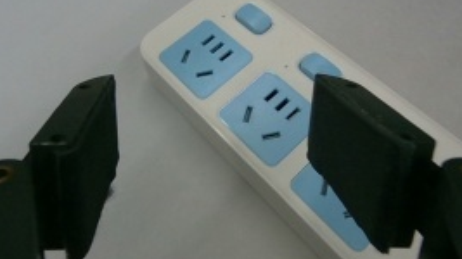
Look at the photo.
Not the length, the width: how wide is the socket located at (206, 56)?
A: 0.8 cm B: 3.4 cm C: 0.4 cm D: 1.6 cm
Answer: B
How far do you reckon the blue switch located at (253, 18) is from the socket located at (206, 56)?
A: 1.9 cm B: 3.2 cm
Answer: B
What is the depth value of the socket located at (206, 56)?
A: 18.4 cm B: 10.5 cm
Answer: A
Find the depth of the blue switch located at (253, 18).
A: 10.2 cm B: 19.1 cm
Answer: B
